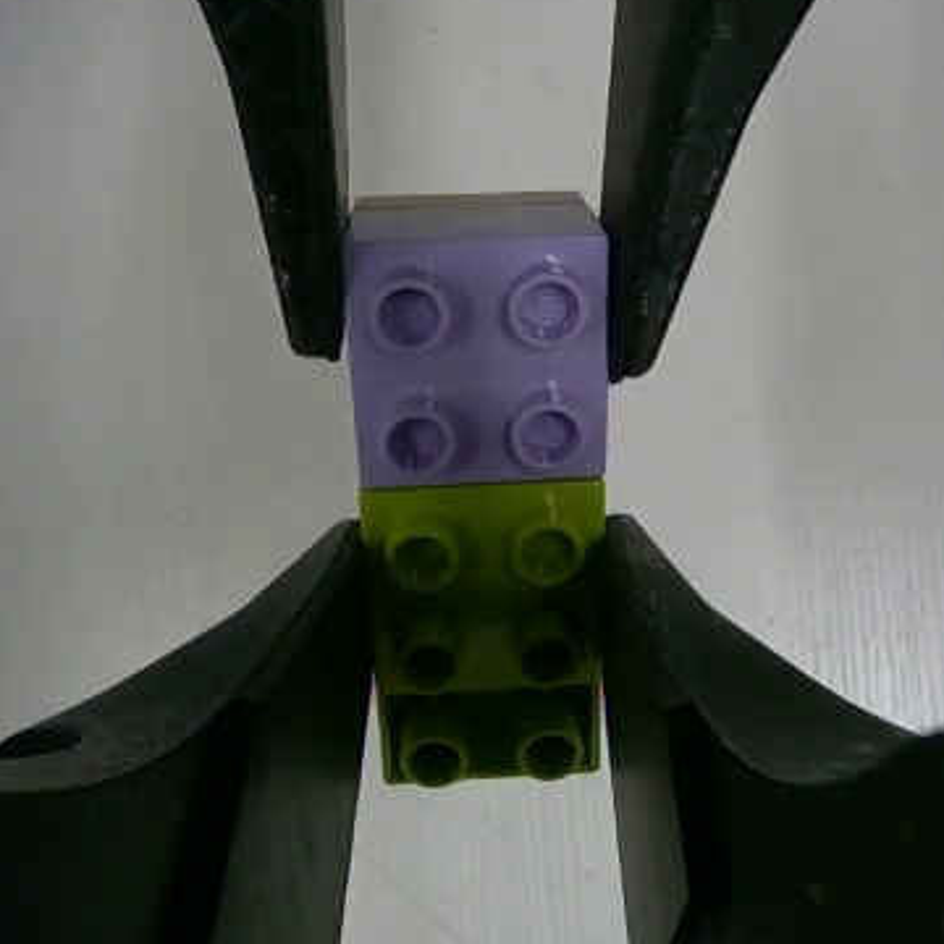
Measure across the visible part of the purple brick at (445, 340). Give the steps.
Actual size ≈ 3.1 cm
Opposite edges: (347, 344), (604, 336)
Apparent size = √((604 − 347)² + (344 − 336)²) = 257 px
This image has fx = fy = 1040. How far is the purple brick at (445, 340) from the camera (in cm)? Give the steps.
Distance from the camera = focal length × actual size ÷ apparent size = 1040 × 3.1 ÷ 257 = 12.5 cm
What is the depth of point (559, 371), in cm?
12.9
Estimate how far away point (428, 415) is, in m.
0.13
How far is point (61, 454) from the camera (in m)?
0.38
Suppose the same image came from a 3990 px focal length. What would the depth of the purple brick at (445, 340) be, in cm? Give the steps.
Distance from the camera = focal length × actual size ÷ apparent size = 3990 × 3.1 ÷ 257 = 48.1 cm
